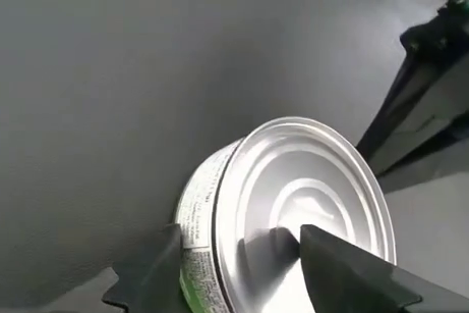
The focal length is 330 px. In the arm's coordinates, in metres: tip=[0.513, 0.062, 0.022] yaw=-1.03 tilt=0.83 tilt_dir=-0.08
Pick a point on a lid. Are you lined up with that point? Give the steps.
Lid: pixel (306, 204)
Where the gripper would land, going straight down: (237, 244)
Error right in the image ≈ 0.021 m
Error up in the image ≈ 0.014 m
Image right, in the arm's axes = (cos(yaw), sin(yaw)) = (cos(-1.03), sin(-1.03)) = (0.515, -0.857)
Image up, in the arm's axes = (-sin(yaw), cos(yaw)) = (0.857, 0.515)
Move = error right × image right + error up × image up = 0.021 × (0.515, -0.857) + 0.014 × (0.857, 0.515) = (0.023, -0.011) m
Goal = tip + move = (0.513, 0.062) + (0.023, -0.011) = (0.536, 0.051) m
Length of the move = √(0.023² + (-0.011)²) = 0.025 m
Lined up (within 0.02 m)? 0.025 ≥ 0.02, so no
